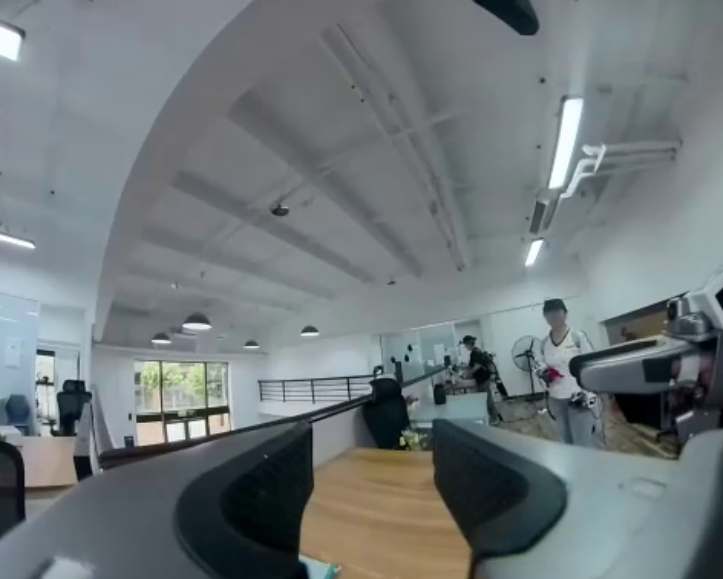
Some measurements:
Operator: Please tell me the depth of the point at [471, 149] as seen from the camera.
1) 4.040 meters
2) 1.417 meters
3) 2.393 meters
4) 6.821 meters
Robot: 3) 2.393 meters
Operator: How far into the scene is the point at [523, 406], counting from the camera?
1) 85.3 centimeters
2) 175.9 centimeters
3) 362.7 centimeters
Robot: 3) 362.7 centimeters
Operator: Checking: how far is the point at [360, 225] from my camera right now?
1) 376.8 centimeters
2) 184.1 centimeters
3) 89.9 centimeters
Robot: 1) 376.8 centimeters
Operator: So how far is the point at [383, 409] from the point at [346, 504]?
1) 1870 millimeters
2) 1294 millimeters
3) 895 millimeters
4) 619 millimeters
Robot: 3) 895 millimeters
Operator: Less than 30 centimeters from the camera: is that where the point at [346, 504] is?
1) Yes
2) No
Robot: 2) No
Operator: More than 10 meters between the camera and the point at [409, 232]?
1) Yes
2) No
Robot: 2) No
